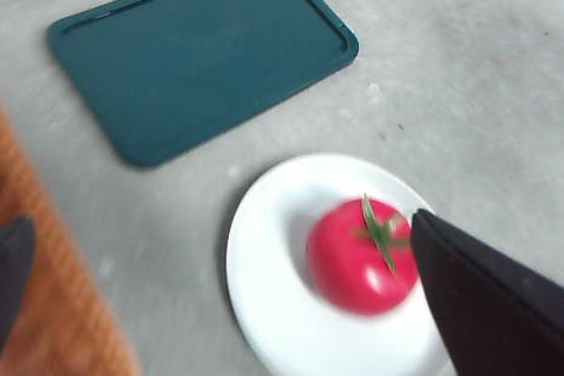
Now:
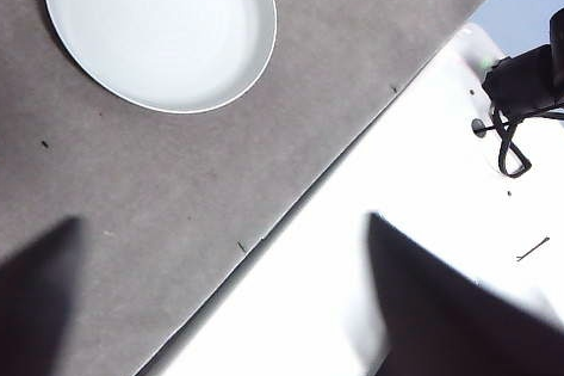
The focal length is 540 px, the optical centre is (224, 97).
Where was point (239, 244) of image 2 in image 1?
out of view
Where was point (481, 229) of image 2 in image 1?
out of view
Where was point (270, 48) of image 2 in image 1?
hidden
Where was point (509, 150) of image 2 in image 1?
out of view
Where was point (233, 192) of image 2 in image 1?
out of view
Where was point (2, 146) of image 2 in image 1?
out of view
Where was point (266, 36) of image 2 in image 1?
hidden
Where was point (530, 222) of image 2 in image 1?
out of view
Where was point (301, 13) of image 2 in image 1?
hidden
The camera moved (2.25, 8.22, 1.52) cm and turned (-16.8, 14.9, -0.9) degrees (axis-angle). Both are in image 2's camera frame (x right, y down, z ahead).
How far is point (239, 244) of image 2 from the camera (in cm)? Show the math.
In image 1: out of view, so can't triangulate
Depth by eye ≈ 40.0 cm
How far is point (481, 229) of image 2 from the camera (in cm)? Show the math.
In image 1: out of view, so can't triangulate
Depth by eye ≈ 50.5 cm
